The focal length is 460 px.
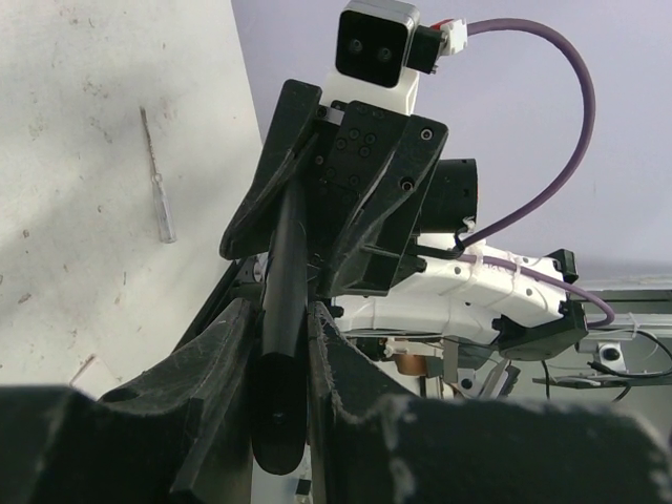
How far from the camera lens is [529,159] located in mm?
781

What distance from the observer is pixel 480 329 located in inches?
20.76

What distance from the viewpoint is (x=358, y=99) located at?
0.928 feet

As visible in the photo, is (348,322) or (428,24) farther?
(428,24)

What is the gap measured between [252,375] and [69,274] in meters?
0.32

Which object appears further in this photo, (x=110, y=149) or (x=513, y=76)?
(x=513, y=76)

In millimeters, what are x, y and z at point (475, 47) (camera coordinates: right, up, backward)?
(201, 298, -684)

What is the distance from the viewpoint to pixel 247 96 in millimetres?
686

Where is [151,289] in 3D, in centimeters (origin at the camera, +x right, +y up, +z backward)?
(-18.3, -3.7, -43.6)

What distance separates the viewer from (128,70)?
410mm

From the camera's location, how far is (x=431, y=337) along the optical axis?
1.883 ft

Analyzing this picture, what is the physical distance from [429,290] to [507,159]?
0.42m

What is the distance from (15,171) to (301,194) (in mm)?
211

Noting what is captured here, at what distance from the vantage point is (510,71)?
2.298 ft

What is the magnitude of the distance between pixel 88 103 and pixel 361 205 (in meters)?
0.27

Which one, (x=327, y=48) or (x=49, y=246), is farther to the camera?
(x=327, y=48)

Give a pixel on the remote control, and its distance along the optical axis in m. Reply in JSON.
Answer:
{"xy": [284, 316], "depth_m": 0.118}

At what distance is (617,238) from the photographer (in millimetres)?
880
